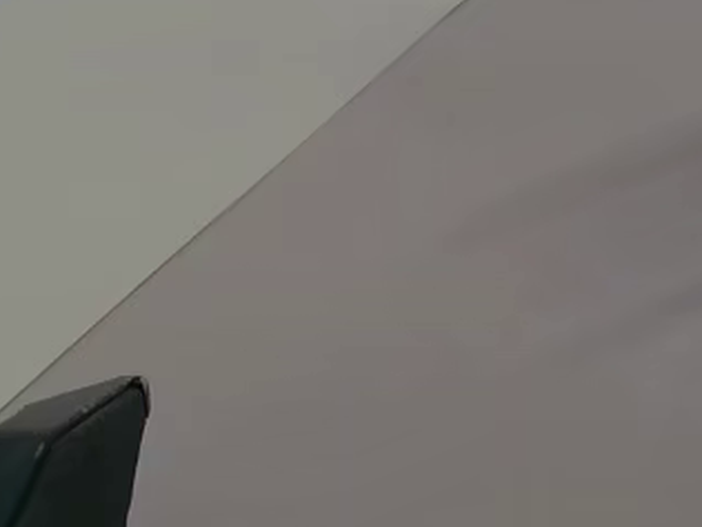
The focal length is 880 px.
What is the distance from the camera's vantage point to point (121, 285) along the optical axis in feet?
1.407

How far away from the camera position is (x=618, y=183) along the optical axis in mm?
405

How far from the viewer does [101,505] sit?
8.3 centimetres

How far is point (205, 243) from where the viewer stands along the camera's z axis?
438 mm
